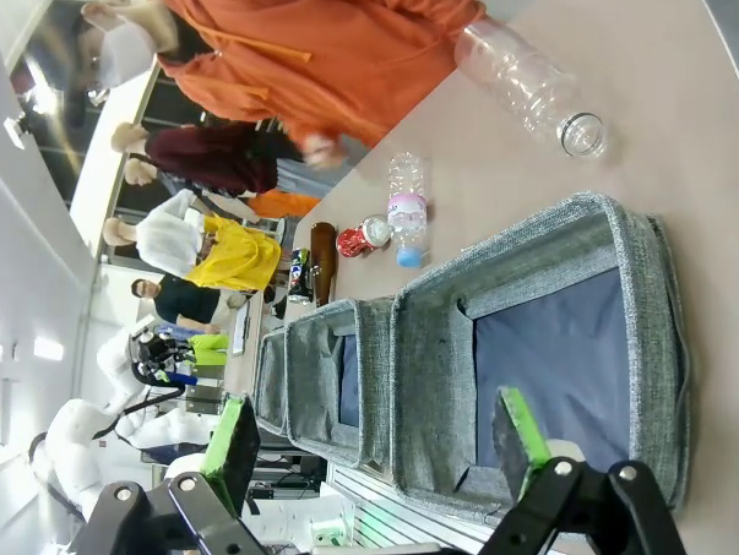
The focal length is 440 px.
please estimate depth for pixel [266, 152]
Looks like 209.0 centimeters.
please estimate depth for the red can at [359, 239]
Looks like 74.0 centimeters.
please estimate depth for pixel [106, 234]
Looks like 226.0 centimeters.
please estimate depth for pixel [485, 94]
Looks like 52.6 centimeters.
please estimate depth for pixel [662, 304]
Looks like 23.6 centimeters.
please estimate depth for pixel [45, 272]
Looks like 333.2 centimeters.
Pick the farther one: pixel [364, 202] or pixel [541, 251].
Pixel [364, 202].
